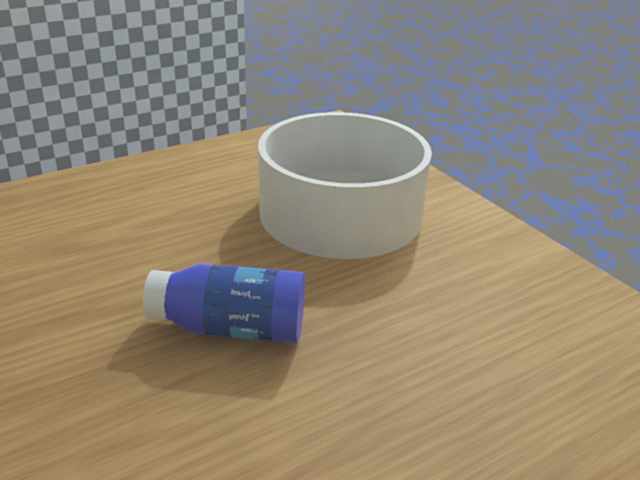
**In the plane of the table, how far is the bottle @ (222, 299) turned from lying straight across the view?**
about 6°

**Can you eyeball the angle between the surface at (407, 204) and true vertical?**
about 0°

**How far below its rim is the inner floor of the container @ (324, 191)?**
about 52 mm

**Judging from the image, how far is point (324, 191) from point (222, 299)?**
about 118 mm

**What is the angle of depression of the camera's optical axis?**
about 33°

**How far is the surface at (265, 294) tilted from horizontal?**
about 36°

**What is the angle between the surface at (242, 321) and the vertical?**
about 7°

